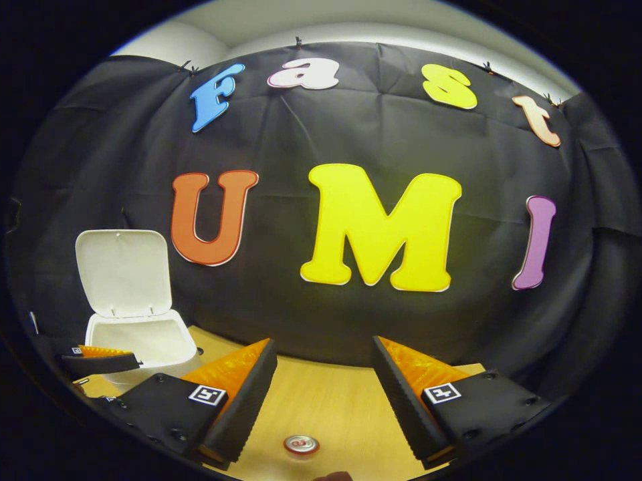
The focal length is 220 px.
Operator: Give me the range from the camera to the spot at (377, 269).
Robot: 0.511 metres.
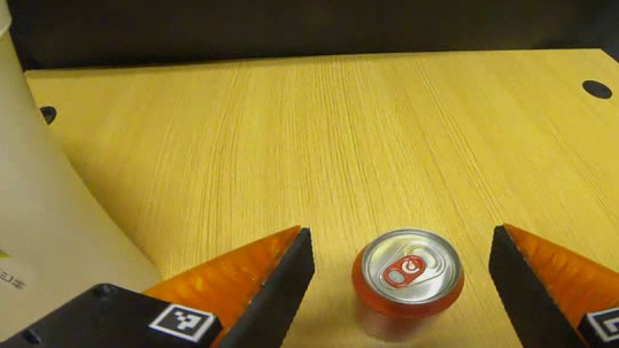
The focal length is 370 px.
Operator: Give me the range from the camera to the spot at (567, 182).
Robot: 0.329 metres.
